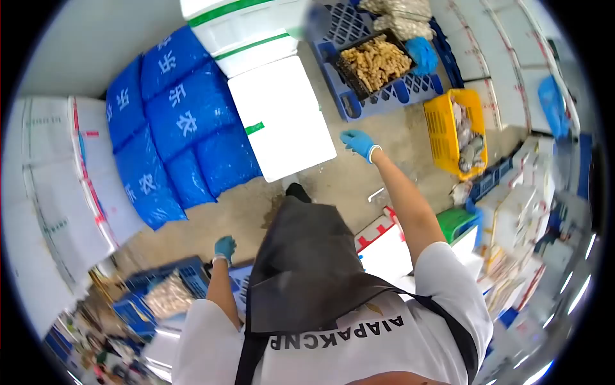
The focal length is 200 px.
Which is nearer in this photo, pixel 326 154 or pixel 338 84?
pixel 326 154

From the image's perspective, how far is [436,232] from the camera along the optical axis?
328 mm

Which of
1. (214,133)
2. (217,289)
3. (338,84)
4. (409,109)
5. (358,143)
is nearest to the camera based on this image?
(217,289)

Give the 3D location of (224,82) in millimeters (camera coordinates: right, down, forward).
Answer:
(-394, -537, 814)

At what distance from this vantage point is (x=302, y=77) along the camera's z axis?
0.803 meters

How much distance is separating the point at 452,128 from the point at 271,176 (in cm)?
129.5

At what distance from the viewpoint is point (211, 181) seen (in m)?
1.048

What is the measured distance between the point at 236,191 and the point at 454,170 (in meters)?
1.622

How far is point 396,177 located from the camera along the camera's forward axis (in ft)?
1.428

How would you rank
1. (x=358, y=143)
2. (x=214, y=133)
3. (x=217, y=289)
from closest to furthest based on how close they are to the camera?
(x=217, y=289), (x=358, y=143), (x=214, y=133)

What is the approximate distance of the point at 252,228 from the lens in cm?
138.5

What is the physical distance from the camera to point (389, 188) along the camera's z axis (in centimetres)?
45.9

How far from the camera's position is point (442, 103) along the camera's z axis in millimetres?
1101

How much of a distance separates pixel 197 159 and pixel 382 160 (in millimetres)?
943

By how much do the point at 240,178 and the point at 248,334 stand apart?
3.113ft

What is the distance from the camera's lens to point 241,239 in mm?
1398

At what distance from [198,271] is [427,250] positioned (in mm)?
1534

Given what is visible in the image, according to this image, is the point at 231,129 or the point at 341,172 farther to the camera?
the point at 341,172

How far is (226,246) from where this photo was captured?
0.612m

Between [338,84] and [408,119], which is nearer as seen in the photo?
[338,84]

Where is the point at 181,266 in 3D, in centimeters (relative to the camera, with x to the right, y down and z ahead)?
(-93.5, 58.1, 121.4)

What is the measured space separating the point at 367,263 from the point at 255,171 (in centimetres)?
83.8

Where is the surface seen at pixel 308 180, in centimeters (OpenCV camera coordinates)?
(3.6, -7.1, 140.1)
